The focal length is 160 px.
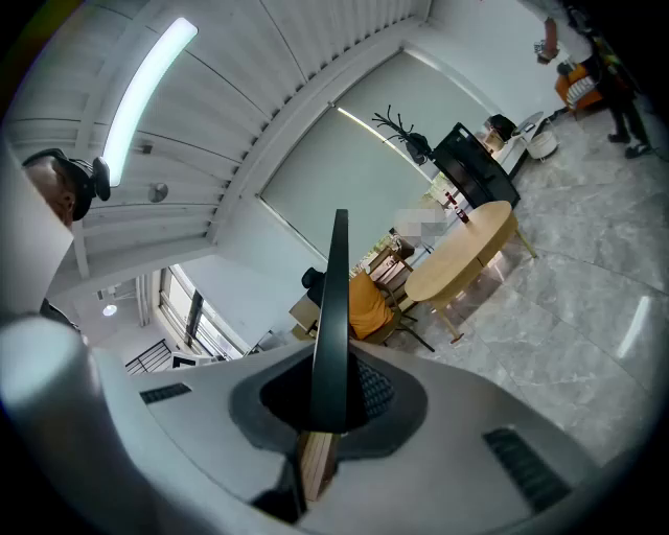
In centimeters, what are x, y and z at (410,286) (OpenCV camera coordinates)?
(57.9, 16.8, 115.0)

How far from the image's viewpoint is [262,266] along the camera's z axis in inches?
88.20

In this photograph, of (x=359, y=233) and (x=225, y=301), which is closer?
(x=359, y=233)

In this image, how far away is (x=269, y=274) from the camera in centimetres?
224.9

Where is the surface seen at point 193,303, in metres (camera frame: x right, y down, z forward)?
(-3.685, 1.004, 3.255)

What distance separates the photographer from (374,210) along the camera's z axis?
1.960 m

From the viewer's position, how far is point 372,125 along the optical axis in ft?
5.456

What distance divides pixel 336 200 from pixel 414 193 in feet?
3.367

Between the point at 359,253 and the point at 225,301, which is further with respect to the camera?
the point at 225,301

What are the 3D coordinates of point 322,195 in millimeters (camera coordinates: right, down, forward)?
(-174, -938, 2039)

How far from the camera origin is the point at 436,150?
1201mm

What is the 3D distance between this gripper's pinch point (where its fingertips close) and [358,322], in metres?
1.262

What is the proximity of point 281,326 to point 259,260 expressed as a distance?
113.3 centimetres

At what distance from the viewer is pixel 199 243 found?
2.062 m

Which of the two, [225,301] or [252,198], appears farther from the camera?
[225,301]

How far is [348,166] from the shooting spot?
1.876 meters

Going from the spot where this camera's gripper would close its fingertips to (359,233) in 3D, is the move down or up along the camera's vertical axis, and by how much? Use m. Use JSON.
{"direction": "up", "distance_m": 0.475}

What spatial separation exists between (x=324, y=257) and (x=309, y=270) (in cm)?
37.7

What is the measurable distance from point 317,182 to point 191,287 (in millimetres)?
3982

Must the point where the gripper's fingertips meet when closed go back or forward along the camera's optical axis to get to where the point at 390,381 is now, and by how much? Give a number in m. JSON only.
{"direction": "back", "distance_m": 0.043}

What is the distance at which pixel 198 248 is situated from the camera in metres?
2.005

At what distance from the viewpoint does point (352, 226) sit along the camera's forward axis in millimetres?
2067

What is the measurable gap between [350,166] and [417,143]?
89.0 cm

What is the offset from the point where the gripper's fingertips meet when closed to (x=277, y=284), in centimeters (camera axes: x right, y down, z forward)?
(-85.2, 23.9, 215.7)

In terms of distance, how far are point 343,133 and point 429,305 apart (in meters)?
2.366
